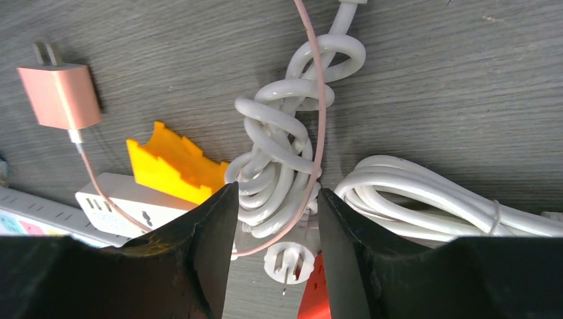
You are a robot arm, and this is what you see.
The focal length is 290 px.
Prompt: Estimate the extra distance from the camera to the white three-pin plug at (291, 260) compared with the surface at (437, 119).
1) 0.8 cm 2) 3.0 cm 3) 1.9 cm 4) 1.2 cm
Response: 2) 3.0 cm

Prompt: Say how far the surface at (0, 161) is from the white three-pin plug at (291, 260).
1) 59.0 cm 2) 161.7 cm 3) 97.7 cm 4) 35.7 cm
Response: 4) 35.7 cm

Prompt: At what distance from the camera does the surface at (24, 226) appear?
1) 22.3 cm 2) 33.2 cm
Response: 2) 33.2 cm

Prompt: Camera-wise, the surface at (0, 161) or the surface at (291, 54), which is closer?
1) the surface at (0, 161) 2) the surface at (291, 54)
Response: 2) the surface at (291, 54)

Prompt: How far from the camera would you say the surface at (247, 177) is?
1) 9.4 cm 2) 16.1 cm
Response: 2) 16.1 cm

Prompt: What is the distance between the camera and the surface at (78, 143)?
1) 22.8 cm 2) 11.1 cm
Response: 1) 22.8 cm

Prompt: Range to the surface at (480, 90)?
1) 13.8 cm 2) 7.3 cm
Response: 1) 13.8 cm

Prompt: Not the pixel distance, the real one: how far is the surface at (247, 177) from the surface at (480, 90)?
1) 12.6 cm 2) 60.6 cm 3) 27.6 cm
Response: 1) 12.6 cm

